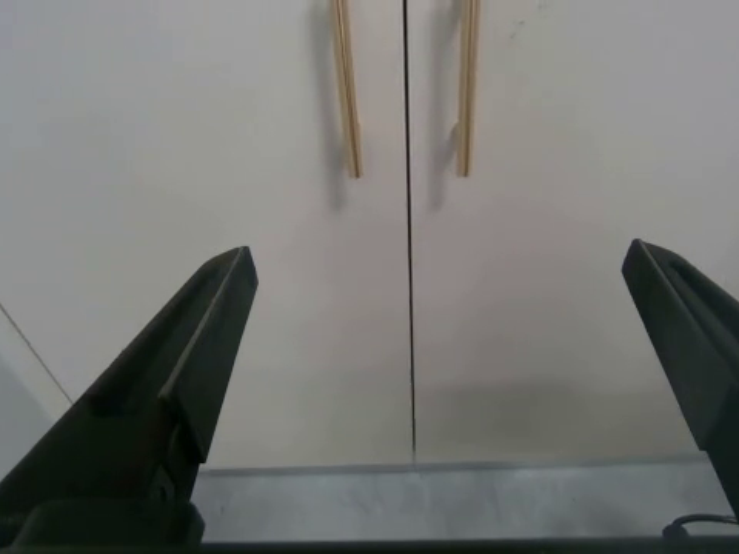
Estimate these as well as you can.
Could you estimate how far the point at (254,126) is from the camera?
Options: 18 centimeters | 9 centimeters | 36 centimeters
Answer: 36 centimeters
Could you estimate how far the point at (656,162) is from the camera?
Options: 37 centimeters | 57 centimeters
Answer: 37 centimeters
Could you estimate how far the point at (644,30) is from the camera?
Options: 63 centimeters | 31 centimeters
Answer: 31 centimeters
Could you estimate how far the point at (285,511) is from the camera?
Options: 74 centimeters | 43 centimeters | 14 centimeters | 25 centimeters
Answer: 74 centimeters
Could you estimate how far the point at (40,225) is from the camera?
Options: 25 centimeters | 41 centimeters
Answer: 41 centimeters
Could you estimate how far the point at (3,322) is from the camera?
Options: 95 centimeters | 48 centimeters
Answer: 48 centimeters
Now find how far the point at (254,126) is from the point at (732,25).
Options: 32 centimeters | 17 centimeters
Answer: 32 centimeters
Guess how far the point at (732,25) is from the lens.
Options: 31 centimeters | 60 centimeters
Answer: 31 centimeters
